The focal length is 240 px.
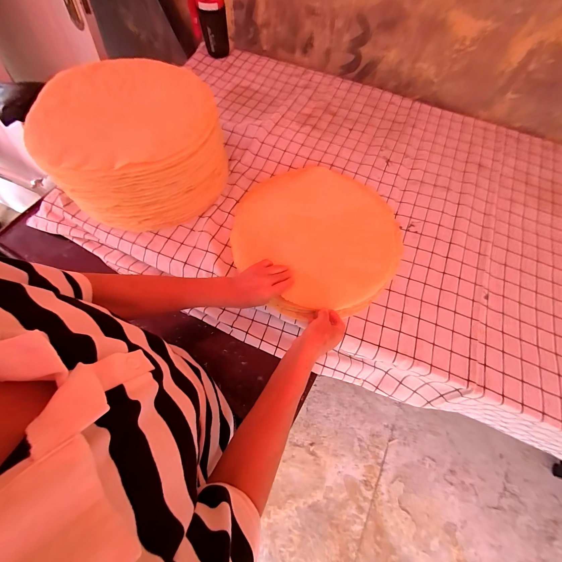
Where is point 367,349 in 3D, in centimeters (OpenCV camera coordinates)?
(16.9, 13.4, 47.8)

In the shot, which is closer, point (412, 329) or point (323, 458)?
point (412, 329)

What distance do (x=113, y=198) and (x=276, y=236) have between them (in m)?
0.328

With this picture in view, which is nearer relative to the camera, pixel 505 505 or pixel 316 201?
pixel 316 201

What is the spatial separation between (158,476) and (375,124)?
0.899 metres

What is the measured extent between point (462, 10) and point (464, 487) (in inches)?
64.75

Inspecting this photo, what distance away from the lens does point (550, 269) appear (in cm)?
55.1

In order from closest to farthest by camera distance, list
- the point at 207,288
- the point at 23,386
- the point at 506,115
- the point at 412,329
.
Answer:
the point at 23,386, the point at 207,288, the point at 412,329, the point at 506,115

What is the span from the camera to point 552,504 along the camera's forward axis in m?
0.988

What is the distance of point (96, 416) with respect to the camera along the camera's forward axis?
0.144 m

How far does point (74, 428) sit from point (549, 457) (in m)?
1.726

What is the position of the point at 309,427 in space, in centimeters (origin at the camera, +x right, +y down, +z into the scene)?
(12.9, 66.8, 110.5)

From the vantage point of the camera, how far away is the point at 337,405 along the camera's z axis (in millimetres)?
1140

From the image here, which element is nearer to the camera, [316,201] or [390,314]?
[390,314]

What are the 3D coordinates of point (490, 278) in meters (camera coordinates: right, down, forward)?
(0.463, -0.005, 0.535)

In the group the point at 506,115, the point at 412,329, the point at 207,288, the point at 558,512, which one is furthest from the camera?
the point at 558,512

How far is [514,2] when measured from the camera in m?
0.593

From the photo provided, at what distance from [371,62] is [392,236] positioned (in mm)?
698

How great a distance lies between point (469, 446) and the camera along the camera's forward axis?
1.075m

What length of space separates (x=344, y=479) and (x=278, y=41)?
1.780 metres

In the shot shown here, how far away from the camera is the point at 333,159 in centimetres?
66.0

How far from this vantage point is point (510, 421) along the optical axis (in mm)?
502

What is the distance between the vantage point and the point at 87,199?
47.5cm
